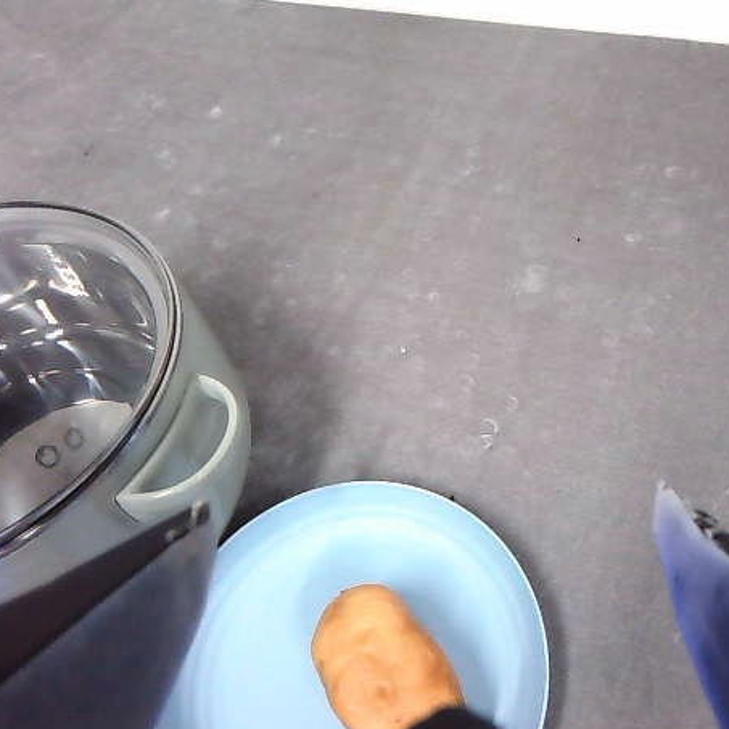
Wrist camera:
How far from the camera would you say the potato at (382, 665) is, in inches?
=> About 13.0 inches
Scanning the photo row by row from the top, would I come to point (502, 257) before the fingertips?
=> Yes
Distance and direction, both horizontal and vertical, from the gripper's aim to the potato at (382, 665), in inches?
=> 1.0 inches left / 6.6 inches down
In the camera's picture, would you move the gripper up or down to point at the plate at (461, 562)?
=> Down
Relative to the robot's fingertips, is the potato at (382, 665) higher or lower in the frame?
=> Lower
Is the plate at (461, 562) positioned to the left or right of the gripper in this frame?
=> Right
